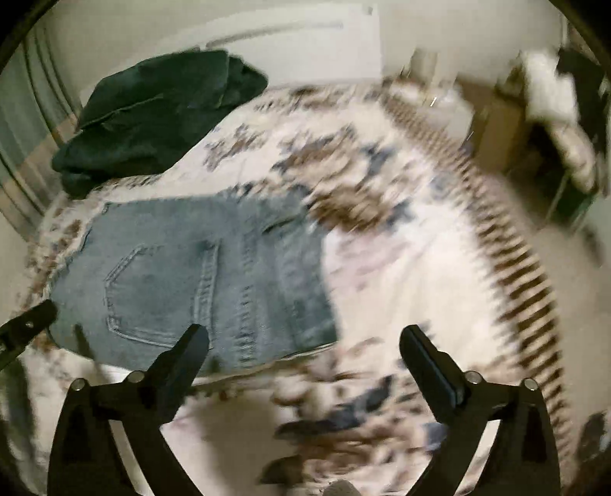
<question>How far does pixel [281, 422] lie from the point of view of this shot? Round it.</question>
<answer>25 centimeters</answer>
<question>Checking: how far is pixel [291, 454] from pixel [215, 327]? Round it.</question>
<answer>21 centimeters</answer>
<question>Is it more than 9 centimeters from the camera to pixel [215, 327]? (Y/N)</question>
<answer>Y</answer>
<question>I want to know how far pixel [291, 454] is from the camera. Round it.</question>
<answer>22 centimeters</answer>
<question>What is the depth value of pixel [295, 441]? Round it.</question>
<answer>23 centimeters</answer>
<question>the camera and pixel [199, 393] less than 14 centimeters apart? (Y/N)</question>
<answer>N</answer>
